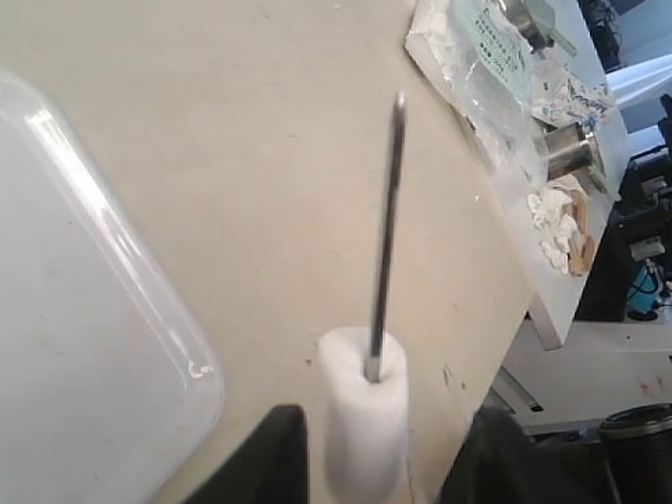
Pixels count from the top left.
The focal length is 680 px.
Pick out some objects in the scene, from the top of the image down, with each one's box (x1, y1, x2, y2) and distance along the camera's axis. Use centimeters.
- crumpled paper: [531, 57, 615, 128], 109.4 cm
- metal cup: [545, 123, 598, 181], 101.9 cm
- crumpled paper: [527, 175, 587, 274], 97.8 cm

